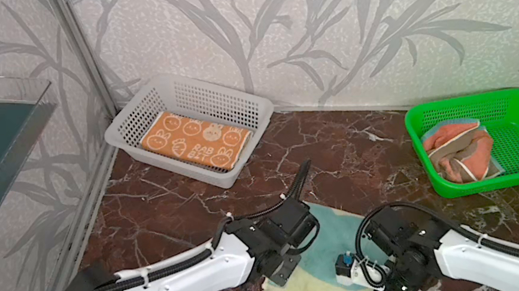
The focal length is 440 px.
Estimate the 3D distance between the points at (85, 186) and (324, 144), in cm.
62.8
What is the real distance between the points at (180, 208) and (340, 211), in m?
0.38
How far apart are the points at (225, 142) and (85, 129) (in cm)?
36.7
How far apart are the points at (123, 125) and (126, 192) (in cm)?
16.6
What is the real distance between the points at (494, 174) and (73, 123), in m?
1.05
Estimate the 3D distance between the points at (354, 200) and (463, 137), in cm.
33.6
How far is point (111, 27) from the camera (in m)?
1.07
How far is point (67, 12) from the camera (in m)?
1.00
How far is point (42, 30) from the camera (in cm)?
96.1
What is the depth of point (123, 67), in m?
1.17
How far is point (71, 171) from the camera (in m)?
1.08
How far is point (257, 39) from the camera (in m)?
1.11
